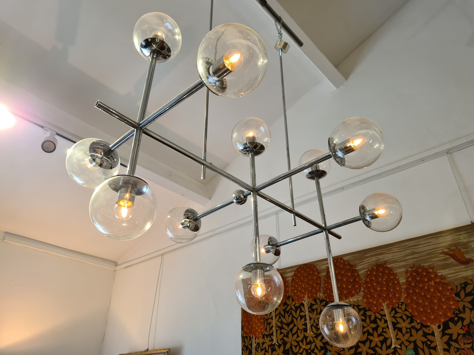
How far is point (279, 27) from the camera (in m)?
2.030
